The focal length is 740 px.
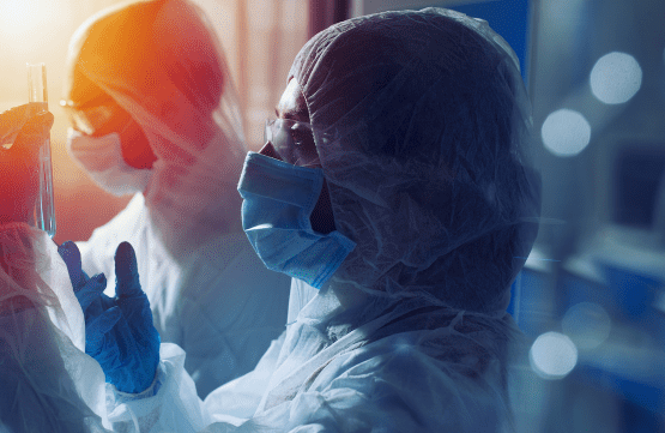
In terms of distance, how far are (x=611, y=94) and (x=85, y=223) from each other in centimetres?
179

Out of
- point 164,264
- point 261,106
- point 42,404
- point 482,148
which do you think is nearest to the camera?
point 42,404

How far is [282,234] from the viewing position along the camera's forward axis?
0.91 metres

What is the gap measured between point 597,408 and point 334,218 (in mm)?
1567

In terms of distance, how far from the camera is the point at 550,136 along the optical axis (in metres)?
2.52

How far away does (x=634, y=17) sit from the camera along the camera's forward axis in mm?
2414

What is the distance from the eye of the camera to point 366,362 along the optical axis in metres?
0.78

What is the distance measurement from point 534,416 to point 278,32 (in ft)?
5.83

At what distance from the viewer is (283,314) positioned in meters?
1.47

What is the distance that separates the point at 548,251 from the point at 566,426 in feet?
1.94

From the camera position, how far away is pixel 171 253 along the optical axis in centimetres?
155

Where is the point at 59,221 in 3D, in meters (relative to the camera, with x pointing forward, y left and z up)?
(2.52, 0.96, -0.01)

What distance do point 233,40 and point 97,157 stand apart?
1178mm

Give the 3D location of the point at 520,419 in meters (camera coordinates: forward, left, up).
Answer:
(0.91, -0.22, -0.24)

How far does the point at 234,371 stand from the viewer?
1.42m

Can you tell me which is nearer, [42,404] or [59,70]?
[42,404]

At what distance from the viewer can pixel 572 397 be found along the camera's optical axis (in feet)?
7.39

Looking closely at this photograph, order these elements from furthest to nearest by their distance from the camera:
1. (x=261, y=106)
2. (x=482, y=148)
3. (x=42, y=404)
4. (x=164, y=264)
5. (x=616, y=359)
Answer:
(x=261, y=106), (x=616, y=359), (x=164, y=264), (x=482, y=148), (x=42, y=404)

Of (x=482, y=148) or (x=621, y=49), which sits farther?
(x=621, y=49)

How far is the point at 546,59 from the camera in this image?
240 centimetres

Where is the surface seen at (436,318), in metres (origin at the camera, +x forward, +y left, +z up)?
(0.85, -0.12, -0.12)

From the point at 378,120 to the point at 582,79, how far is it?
181cm

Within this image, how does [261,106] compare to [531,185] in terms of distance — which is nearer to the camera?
[531,185]
